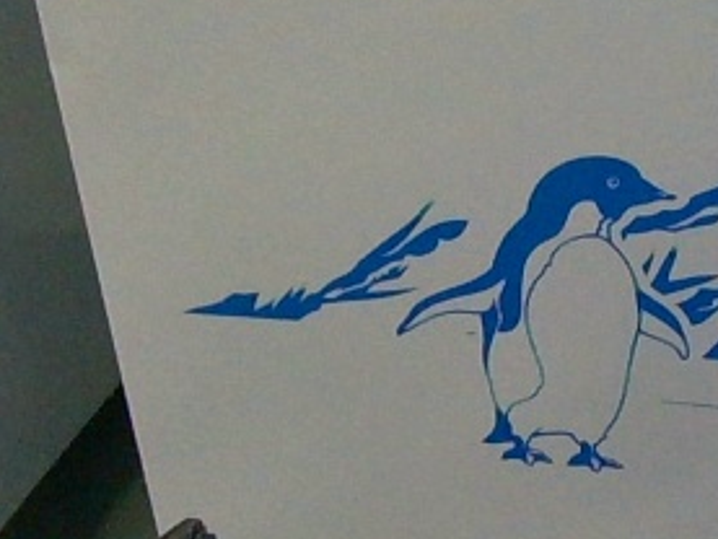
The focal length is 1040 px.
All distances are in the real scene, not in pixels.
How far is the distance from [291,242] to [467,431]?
0.10 meters

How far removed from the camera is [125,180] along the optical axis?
0.39m

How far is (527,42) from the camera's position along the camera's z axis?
32.3cm

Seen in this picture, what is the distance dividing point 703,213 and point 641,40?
0.06 m

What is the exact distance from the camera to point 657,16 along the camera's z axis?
1.005 feet

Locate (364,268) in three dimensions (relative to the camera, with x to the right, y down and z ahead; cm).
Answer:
(0.3, 0.0, 38.0)

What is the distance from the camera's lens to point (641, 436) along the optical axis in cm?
37.7

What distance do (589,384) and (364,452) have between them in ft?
0.33

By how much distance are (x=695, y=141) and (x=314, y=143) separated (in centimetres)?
12.8

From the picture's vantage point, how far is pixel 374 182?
1.189 ft

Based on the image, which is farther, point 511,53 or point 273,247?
point 273,247

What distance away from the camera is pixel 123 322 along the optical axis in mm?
426

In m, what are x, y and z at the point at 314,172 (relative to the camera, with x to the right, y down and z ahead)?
(-0.014, -0.033, 0.368)

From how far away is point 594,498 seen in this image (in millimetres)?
397

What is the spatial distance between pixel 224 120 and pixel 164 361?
0.11 meters

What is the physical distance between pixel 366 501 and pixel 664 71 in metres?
0.22

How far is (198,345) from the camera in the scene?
42.1 cm

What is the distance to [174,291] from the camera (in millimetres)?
412

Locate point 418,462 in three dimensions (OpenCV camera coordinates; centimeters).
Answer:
(2.4, 7.8, 41.5)

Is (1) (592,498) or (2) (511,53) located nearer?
(2) (511,53)
